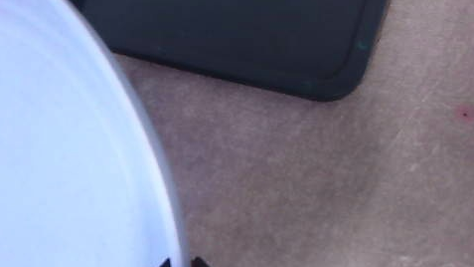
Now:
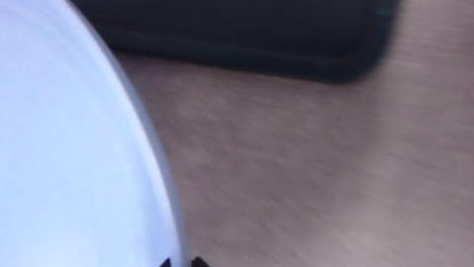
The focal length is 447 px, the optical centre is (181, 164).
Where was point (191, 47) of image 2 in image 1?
[192, 59]
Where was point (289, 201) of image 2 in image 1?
[273, 200]
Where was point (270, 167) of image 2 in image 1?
[257, 169]
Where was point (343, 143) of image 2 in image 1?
[323, 151]
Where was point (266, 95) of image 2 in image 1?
[257, 105]
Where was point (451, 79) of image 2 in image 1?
[417, 101]
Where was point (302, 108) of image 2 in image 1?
[288, 118]
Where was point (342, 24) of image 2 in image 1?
[326, 49]
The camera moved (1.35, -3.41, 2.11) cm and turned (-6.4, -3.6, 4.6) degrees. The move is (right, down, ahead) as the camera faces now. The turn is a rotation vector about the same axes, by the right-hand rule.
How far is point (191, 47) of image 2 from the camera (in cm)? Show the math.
Match in image 1: (192, 59)
Lens distortion: small
With the camera's turn undone = (192, 59) rotated by (6.4, 3.6, -4.6) degrees = (210, 3)
Shift in y = 3 - 47 = -44 px
Pixels from centre = 3 - 164 = -161 px
Depth = (focal length × move down - pixels from centre × move ahead) / shift = (447 × (-3.41) - (-161) × 2.11) / (-44) = (-1524.27 - (-339.71)) / (-44) = -1184.56 / (-44) = 26.9 cm
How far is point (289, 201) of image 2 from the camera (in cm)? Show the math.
Match in image 1: (273, 200)
Lens distortion: small
With the camera's turn undone = (273, 200) rotated by (6.4, 3.6, -4.6) degrees = (303, 141)
Shift in y = 141 - 201 = -60 px
Pixels from centre = 141 - 164 = -23 px
Depth = (focal length × move down - pixels from centre × move ahead) / shift = (447 × (-3.41) - (-23) × 2.11) / (-60) = (-1524.27 - (-48.53)) / (-60) = -1475.74 / (-60) = 24.6 cm
